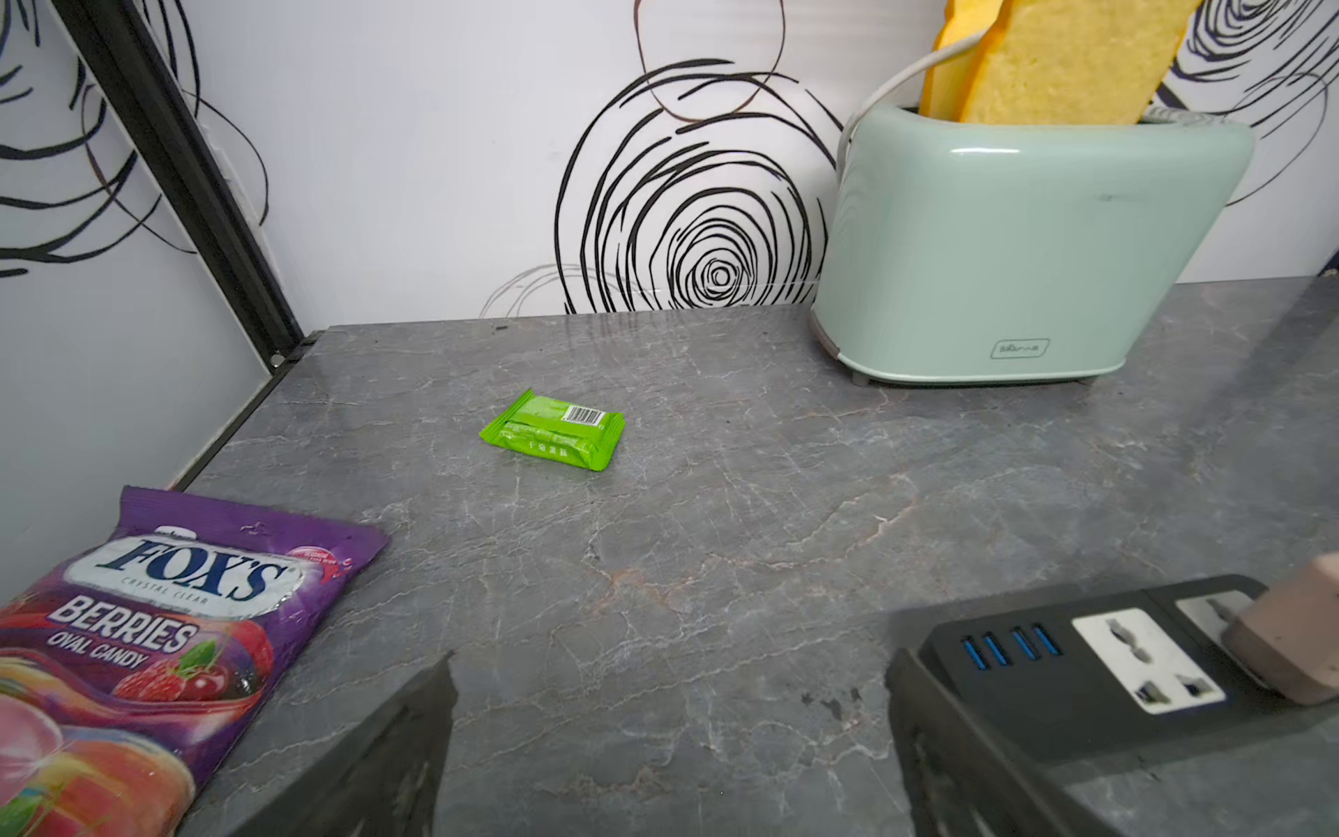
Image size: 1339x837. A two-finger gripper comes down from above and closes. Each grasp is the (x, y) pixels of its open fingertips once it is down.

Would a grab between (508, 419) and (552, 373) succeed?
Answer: No

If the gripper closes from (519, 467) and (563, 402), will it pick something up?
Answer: Yes

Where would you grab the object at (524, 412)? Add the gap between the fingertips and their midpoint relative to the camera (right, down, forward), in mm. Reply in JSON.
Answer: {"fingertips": [[523, 477], [588, 403]], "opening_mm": 78, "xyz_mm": [-71, 9, 312]}

